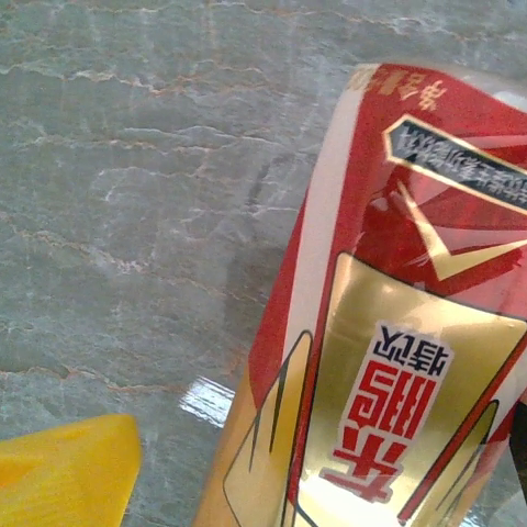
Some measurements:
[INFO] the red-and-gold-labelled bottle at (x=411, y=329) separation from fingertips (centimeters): 3.2
